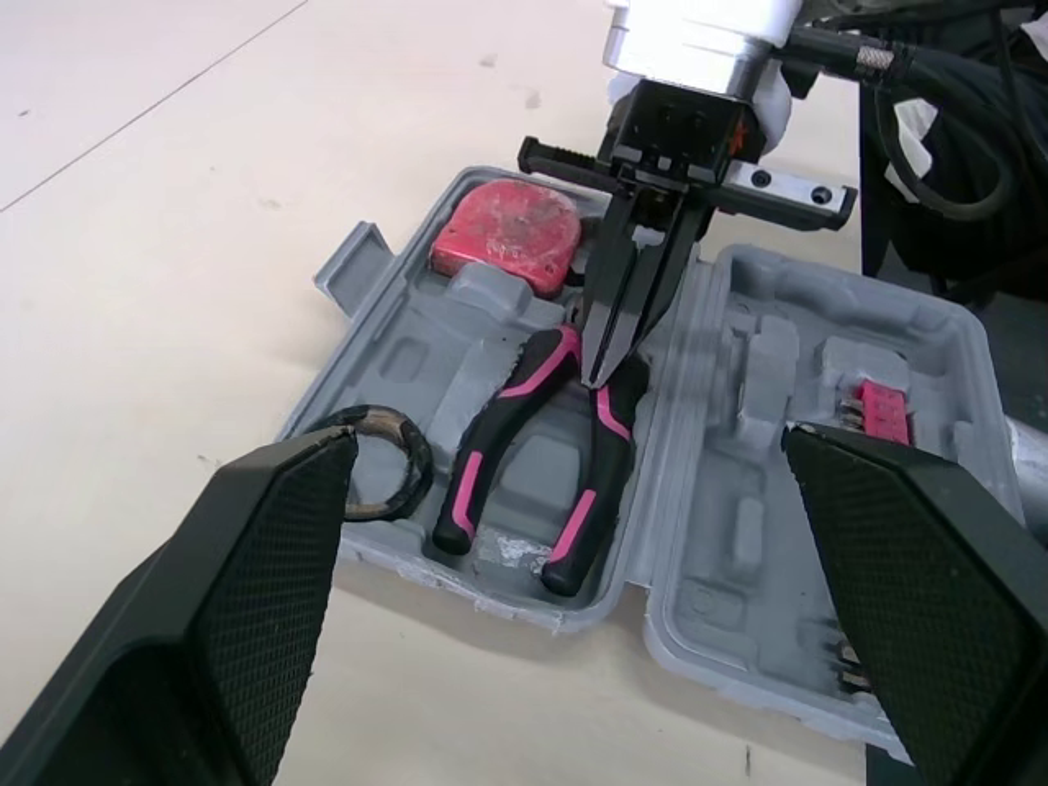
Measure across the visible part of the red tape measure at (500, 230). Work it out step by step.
Actual size ~ 5.9 cm
Edges: (449, 219), (577, 247)
Size in the image = sqrt((577 - 449)**2 + (247 - 219)**2) = 131 px
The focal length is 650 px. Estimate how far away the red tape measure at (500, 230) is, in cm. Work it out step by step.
Distance from the camera = focal length * actual size / size in the image = 650 * 5.9 / 131 = 29.3 cm
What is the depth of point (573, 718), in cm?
18.5
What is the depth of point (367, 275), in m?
0.256
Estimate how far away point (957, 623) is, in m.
0.063
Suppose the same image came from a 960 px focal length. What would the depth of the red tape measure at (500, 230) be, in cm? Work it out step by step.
Distance from the camera = focal length * actual size / size in the image = 960 * 5.9 / 131 = 43.2 cm
